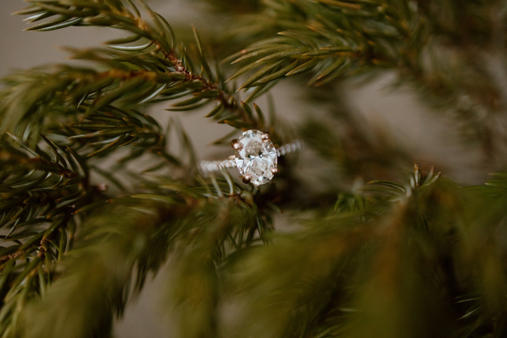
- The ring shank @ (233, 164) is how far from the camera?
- 5.5 cm.
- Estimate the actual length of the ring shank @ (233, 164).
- 1.8 cm.
